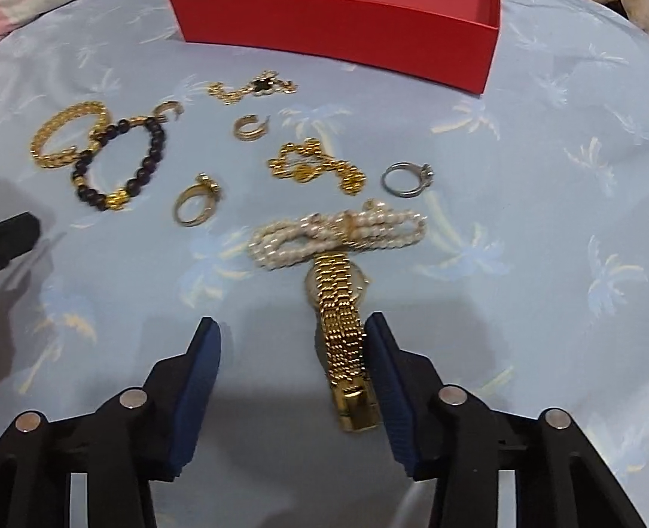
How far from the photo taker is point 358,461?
0.108 metres

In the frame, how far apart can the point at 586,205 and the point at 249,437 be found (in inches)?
7.68

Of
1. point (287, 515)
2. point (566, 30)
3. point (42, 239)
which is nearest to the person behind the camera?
point (287, 515)

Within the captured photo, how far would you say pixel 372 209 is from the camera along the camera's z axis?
159 mm

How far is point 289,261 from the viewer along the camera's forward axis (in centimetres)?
14.3

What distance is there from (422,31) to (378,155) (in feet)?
0.283

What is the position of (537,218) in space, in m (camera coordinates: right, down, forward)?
(0.104, -0.020, 0.158)

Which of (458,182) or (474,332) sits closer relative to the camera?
(474,332)

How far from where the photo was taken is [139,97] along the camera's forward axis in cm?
21.1

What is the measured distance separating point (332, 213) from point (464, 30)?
13.3cm

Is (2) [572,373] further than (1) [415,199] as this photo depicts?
No

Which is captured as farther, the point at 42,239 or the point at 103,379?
the point at 42,239

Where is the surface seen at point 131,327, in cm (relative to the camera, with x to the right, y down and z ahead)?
(-7.4, 2.6, 12.9)

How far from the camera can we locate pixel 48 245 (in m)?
0.147

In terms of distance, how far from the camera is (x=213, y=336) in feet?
0.372

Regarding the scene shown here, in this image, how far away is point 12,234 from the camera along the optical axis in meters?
0.114

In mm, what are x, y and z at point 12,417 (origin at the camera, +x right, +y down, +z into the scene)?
(-127, 68, 103)

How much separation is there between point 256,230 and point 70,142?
0.152 metres

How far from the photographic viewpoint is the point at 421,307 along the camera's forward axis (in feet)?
0.447

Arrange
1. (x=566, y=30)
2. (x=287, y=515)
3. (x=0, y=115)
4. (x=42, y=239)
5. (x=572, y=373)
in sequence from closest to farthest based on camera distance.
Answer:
1. (x=287, y=515)
2. (x=572, y=373)
3. (x=42, y=239)
4. (x=0, y=115)
5. (x=566, y=30)

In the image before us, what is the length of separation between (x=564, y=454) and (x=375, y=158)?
152 millimetres

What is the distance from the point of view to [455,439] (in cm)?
6.8

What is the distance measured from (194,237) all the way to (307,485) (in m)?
0.108
